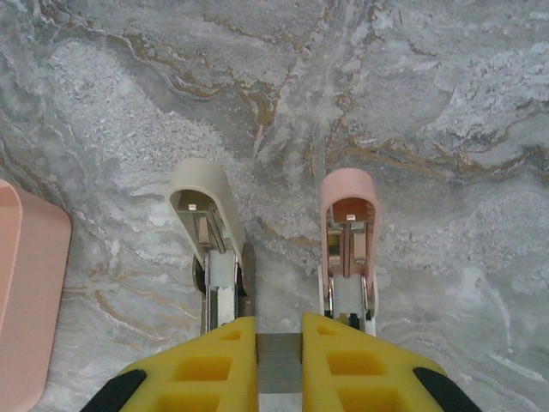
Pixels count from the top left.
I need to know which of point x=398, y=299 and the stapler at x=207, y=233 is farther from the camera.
point x=398, y=299
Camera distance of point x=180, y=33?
approximately 0.223 m
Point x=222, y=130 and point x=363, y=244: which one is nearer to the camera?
point x=363, y=244
